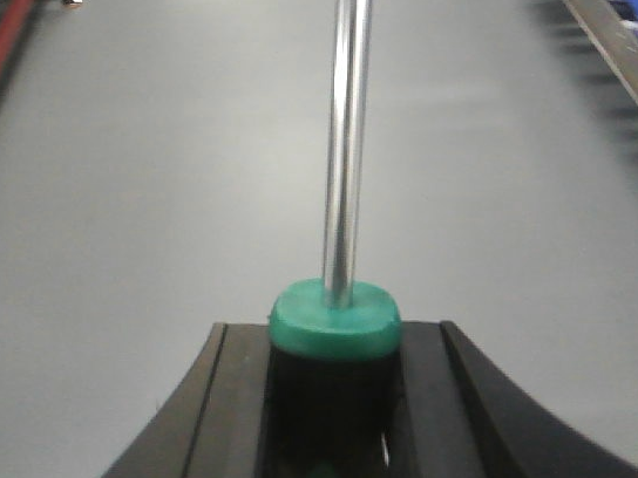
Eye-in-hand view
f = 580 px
farther from lens, the green collar near [334, 318] or the spot at [523, 62] ... the spot at [523, 62]
depth to the spot at [188, 258] ... 1.51 m
camera proximity the spot at [45, 302] vs the spot at [626, 165] ... the spot at [45, 302]
estimated depth of the spot at [525, 371] ... 1.29 m
